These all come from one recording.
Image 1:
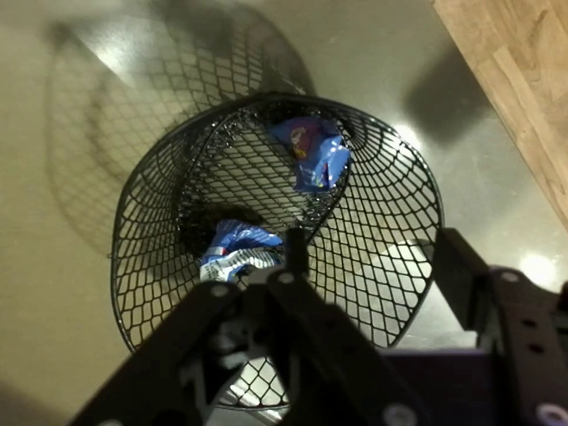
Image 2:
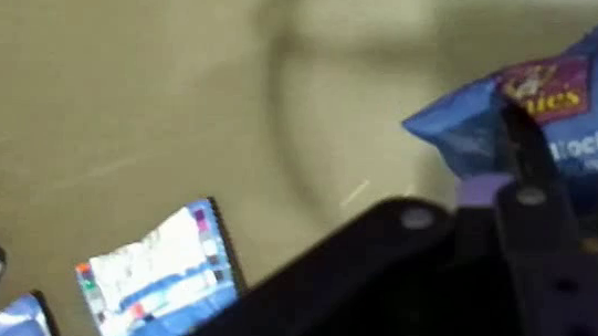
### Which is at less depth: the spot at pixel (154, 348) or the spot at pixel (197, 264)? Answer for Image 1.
the spot at pixel (154, 348)

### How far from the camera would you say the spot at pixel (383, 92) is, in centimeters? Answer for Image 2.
33.2 cm

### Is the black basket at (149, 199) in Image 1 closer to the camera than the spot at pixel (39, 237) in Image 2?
yes

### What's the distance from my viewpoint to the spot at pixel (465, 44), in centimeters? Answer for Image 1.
105.9 cm

